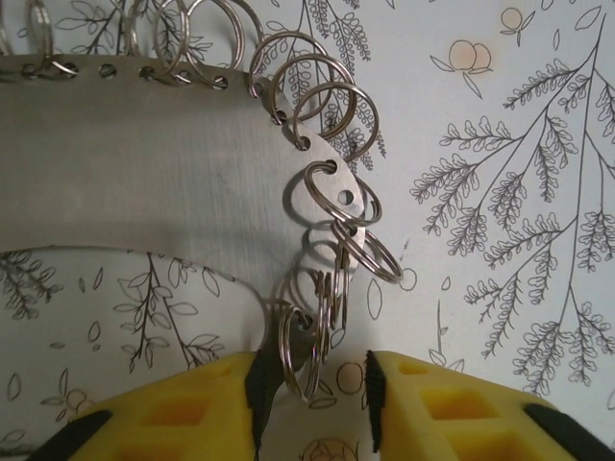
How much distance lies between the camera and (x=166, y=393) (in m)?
0.071

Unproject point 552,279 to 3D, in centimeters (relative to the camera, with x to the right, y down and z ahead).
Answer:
(7.3, 1.5, 11.2)

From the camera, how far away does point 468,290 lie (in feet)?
0.359

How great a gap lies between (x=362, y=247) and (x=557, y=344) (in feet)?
0.220

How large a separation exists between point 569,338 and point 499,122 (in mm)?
69

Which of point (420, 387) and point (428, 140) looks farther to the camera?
point (428, 140)

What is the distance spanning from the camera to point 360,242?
10.6 cm

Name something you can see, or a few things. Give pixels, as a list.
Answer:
- keyring [172,40]

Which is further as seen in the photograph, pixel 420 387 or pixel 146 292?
pixel 146 292

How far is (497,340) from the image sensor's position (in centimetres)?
11.0

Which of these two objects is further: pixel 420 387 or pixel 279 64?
pixel 279 64

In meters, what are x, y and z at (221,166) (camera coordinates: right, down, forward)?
(-0.025, -0.018, 0.103)

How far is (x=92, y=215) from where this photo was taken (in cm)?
9.9

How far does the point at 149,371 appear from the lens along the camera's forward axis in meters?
0.099

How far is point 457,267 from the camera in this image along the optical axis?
10.9 centimetres

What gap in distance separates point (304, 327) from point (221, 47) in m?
0.082

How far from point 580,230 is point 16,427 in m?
0.168

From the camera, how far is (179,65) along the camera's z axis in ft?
0.337
